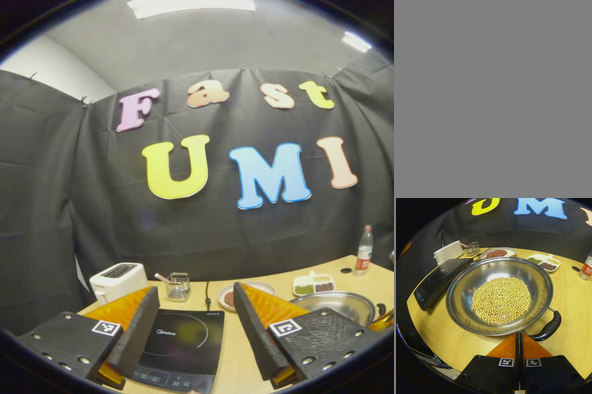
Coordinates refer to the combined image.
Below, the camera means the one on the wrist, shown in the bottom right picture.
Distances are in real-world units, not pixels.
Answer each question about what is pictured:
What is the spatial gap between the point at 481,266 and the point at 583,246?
2.089 feet

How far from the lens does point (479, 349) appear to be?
17.5cm

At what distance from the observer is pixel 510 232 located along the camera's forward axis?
1.597ft

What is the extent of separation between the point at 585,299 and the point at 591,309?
5.0 centimetres

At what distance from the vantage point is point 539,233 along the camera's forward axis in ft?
1.252

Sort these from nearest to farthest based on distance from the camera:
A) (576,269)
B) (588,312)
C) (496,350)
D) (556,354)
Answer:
(496,350) → (556,354) → (588,312) → (576,269)

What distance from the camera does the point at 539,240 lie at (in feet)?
1.397

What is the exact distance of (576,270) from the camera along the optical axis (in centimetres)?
28.4

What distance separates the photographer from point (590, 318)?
0.130 meters

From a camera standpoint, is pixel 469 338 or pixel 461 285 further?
pixel 461 285

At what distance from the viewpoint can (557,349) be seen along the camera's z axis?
12.2 centimetres

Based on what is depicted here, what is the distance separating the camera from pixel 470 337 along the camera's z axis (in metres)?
0.200

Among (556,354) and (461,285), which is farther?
(461,285)

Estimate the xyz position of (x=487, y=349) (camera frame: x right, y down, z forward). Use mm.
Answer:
(-24, 137, 171)

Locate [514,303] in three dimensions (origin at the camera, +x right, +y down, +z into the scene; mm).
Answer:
(53, 24, 221)

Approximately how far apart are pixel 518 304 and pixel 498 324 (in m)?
0.078

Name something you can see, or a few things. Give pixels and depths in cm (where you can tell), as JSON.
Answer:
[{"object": "induction cooktop", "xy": [437, 277]}, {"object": "pot", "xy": [467, 285], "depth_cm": 27.6}, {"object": "table", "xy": [584, 312], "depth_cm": 15.1}]

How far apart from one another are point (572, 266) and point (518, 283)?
0.383 metres
